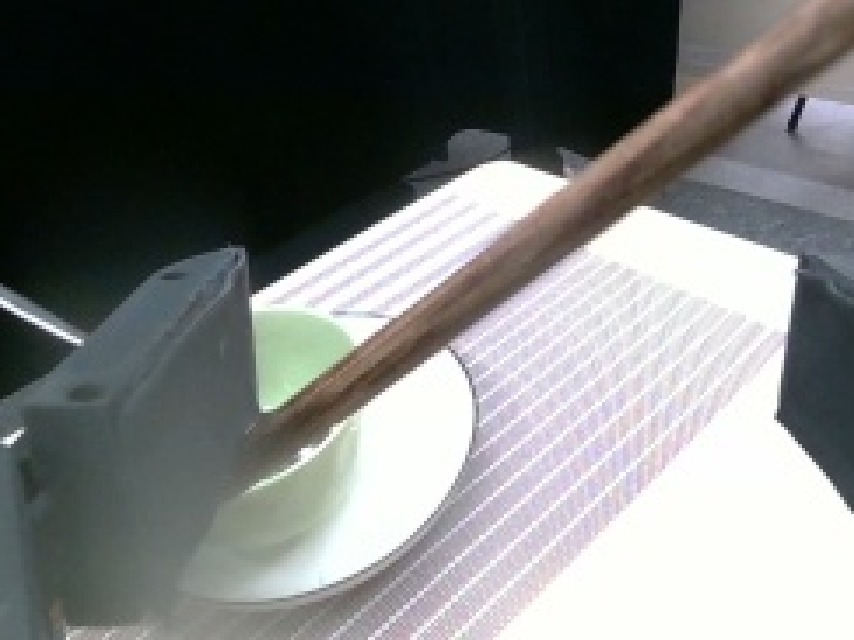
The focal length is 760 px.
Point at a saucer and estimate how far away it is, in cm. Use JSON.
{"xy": [414, 421], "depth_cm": 39.6}
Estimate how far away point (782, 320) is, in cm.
42.9
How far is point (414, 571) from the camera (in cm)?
33.4
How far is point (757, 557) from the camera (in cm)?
31.2
